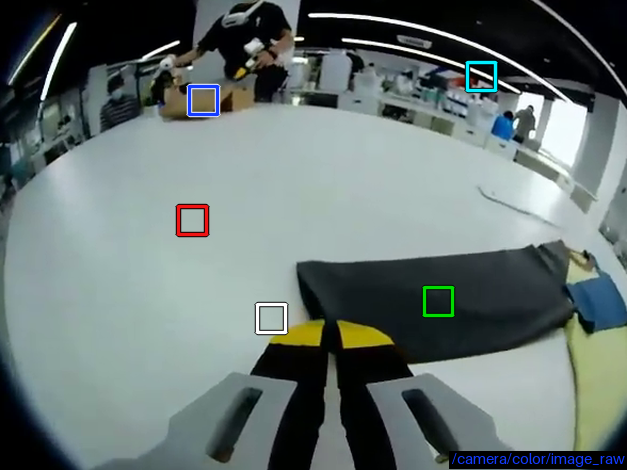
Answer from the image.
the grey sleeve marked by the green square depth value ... 0.157 meters.
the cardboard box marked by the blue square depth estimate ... 0.650 meters.
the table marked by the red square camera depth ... 0.224 meters.
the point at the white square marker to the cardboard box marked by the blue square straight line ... 0.832 meters.
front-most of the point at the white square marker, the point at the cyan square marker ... The point at the white square marker.
